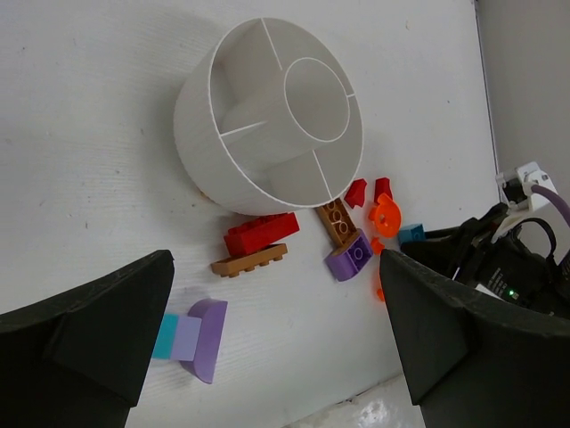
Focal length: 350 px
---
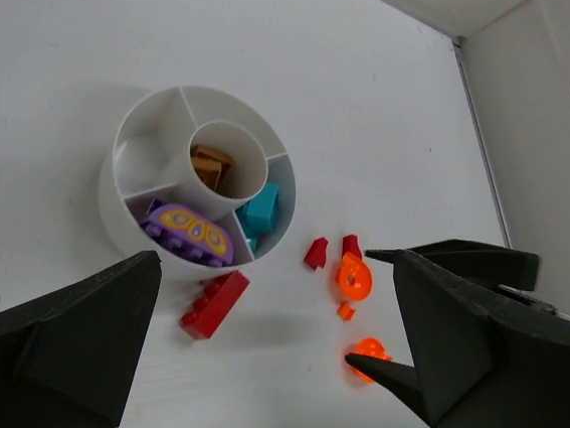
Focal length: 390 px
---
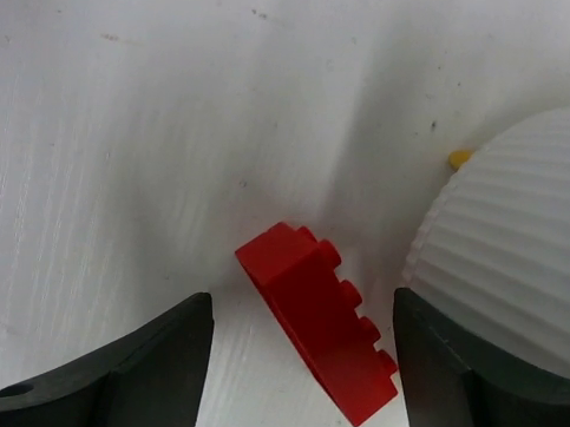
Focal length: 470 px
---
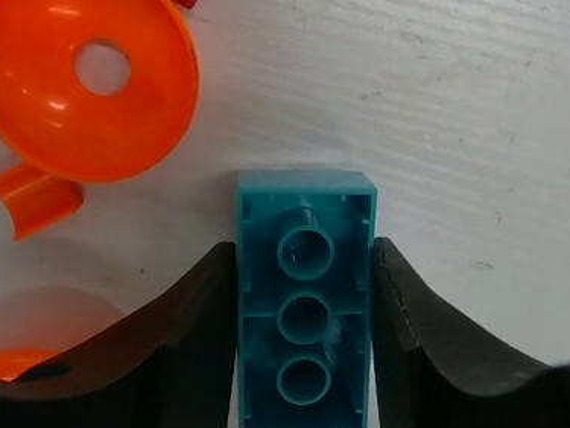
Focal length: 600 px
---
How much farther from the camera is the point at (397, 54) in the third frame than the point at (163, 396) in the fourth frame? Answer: 7.7 cm.
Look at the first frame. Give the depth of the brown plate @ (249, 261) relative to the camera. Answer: About 30.1 cm.
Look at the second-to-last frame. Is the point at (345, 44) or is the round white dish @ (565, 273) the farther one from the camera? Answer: The point at (345, 44).
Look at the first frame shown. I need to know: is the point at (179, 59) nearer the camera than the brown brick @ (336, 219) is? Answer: Yes.
